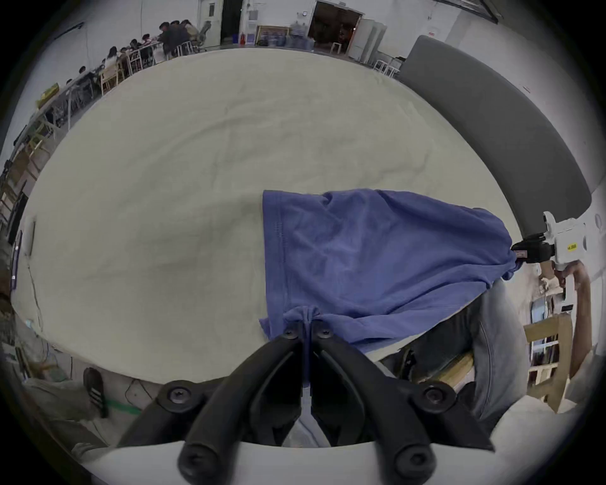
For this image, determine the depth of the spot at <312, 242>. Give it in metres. 0.178
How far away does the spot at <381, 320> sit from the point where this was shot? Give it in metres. 0.155
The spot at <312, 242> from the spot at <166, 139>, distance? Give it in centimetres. 28.0
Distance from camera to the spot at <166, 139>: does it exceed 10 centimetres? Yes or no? Yes
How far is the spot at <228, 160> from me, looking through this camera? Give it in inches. 7.8
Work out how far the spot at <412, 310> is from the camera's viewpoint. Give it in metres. 0.165
